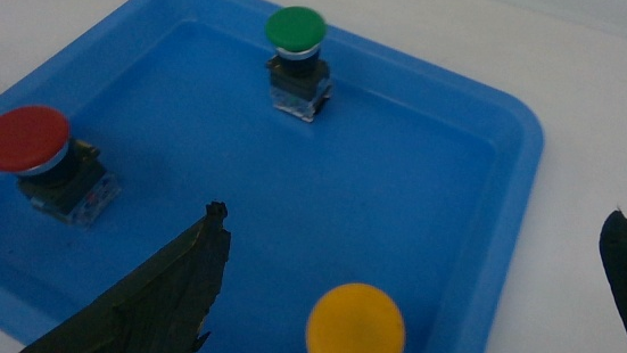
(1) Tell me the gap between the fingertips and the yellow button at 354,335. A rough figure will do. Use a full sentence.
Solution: The distance from the fingertips to the yellow button at 354,335 is 10cm.
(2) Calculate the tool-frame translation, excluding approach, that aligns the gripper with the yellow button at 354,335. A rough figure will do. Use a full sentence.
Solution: In the gripper's frame, pointing the fingers straight at the yellow button at 354,335 calls for a shift of 2cm left and 9cm down.
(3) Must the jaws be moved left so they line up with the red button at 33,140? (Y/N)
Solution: Y
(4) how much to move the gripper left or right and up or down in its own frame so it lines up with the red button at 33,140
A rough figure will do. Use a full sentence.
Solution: The in-plane displacement from the gripper axis to the red button at 33,140 amounts to 18cm left and 5cm down.
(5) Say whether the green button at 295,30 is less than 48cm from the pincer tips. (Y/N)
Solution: Y
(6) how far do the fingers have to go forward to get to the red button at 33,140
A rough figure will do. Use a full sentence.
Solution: The approach-axis offset between the TCP and the red button at 33,140 is 11cm.
